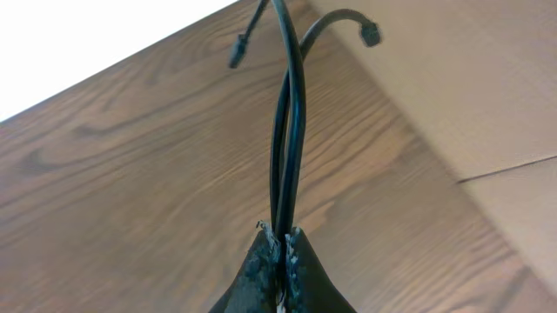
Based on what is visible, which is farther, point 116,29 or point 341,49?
point 341,49

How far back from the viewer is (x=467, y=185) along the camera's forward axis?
359 mm

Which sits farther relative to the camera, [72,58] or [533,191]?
[72,58]

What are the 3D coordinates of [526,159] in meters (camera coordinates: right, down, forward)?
(0.239, 0.004, 0.267)

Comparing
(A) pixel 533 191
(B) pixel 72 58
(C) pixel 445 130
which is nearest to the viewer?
(A) pixel 533 191

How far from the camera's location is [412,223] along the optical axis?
35.9 cm

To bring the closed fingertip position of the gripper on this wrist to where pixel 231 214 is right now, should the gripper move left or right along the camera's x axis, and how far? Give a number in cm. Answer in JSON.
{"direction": "left", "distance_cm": 5.6}

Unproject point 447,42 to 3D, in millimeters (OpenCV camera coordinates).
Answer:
(166, -109, 270)

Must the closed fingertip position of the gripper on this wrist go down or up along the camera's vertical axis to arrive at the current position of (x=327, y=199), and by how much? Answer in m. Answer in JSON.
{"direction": "down", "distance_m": 0.022}

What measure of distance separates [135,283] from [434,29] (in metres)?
0.428

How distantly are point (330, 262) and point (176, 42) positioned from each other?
379mm

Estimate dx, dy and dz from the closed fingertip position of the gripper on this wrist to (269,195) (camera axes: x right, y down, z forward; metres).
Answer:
(-0.008, 0.017, 0.270)

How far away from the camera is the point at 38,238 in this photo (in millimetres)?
343

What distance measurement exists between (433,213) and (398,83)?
175 mm

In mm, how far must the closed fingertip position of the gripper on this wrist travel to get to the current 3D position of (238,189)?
275

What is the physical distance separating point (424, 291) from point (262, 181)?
23.8 centimetres

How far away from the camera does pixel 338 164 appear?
1.239ft

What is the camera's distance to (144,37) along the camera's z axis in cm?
40.0

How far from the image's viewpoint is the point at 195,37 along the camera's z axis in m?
0.426

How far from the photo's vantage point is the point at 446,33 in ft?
0.874

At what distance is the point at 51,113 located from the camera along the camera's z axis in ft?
1.271

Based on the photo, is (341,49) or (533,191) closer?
(533,191)

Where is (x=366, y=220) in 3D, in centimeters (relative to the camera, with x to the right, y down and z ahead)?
(11.6, 8.3, 35.9)

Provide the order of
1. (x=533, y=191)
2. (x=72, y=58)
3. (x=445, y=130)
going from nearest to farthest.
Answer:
(x=533, y=191) → (x=445, y=130) → (x=72, y=58)

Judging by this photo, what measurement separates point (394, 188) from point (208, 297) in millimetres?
269

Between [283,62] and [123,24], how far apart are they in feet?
0.716

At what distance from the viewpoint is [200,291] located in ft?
1.089
